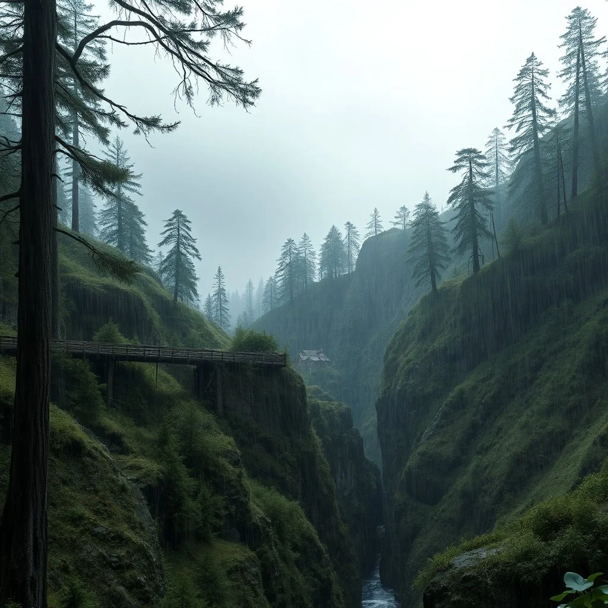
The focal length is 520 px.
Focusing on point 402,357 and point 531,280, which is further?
point 402,357

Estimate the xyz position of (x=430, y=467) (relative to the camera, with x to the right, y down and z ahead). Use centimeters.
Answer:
(1046, 1350, 4309)

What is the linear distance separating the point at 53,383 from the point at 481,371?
35.5 metres

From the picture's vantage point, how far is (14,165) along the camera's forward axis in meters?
18.0

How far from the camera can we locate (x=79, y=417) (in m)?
23.3

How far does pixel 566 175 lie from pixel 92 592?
2374 inches

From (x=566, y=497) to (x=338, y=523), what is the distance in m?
30.8

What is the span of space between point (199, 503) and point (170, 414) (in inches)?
277

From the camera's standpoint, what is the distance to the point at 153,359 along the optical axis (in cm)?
2969

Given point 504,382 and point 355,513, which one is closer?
point 504,382

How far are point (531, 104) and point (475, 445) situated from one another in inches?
1324

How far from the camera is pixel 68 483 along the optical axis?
50.4ft

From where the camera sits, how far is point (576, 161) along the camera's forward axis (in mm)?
49375

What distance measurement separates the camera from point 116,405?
2730cm

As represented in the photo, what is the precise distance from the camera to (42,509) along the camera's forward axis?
8.14m

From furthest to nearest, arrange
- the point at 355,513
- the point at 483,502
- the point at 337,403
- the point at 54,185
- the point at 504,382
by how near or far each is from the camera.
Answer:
the point at 337,403
the point at 355,513
the point at 504,382
the point at 483,502
the point at 54,185

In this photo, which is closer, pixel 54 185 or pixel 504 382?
pixel 54 185

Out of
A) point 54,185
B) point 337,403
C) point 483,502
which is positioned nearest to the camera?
point 54,185

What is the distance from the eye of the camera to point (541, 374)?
40.4 m

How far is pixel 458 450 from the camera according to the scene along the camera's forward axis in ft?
139

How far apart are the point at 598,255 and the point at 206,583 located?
38.8m

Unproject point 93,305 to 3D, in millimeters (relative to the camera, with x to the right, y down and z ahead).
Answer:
(-15283, 108, 37906)

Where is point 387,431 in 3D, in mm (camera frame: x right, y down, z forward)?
(9043, 13806, 56594)
